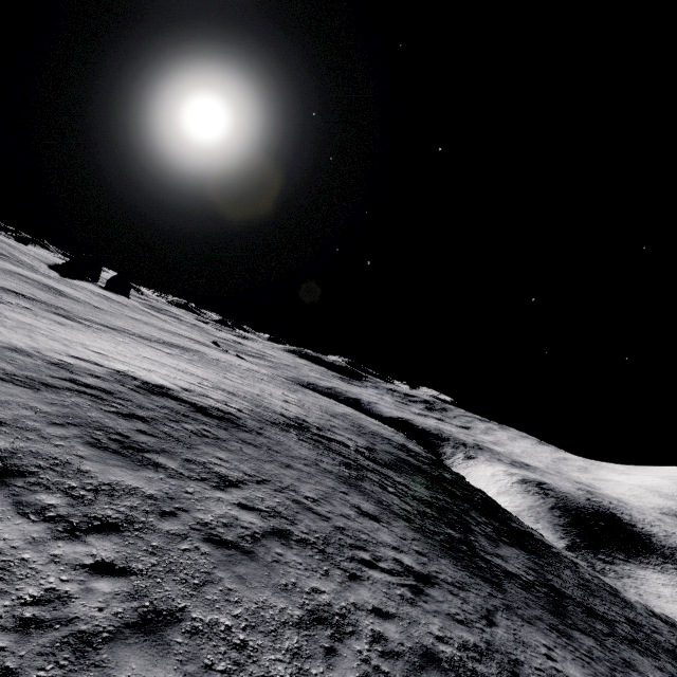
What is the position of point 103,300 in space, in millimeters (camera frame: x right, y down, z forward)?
(-35157, -5609, 50562)

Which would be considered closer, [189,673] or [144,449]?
[189,673]

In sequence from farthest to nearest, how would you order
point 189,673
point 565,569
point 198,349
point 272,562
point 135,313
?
point 135,313, point 198,349, point 565,569, point 272,562, point 189,673

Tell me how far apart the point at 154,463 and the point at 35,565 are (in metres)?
4.33

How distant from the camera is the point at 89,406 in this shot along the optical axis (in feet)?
34.6

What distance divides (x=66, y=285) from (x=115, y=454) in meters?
52.0

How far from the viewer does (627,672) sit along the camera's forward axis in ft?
42.3

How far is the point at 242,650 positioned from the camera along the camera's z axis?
16.7ft

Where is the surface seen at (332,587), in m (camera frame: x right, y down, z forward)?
(-0.13, 5.68, 7.71)

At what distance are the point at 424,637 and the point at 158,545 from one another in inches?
248

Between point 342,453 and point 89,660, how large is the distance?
16.7 m

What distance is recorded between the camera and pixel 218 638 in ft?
16.7

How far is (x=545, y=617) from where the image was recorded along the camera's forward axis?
13.4 metres

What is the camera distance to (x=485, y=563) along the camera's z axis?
50.6 ft

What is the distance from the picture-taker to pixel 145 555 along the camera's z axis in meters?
5.90

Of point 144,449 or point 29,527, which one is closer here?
point 29,527

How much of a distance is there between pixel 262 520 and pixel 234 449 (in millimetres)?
4430

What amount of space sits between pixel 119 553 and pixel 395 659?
5.51m

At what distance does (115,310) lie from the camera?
46.2m

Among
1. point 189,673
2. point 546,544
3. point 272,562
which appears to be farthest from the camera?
point 546,544

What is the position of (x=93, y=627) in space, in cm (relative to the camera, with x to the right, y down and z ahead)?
(-314, 371, 434)

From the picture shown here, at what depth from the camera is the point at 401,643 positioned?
710 centimetres

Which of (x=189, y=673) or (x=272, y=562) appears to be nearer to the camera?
(x=189, y=673)
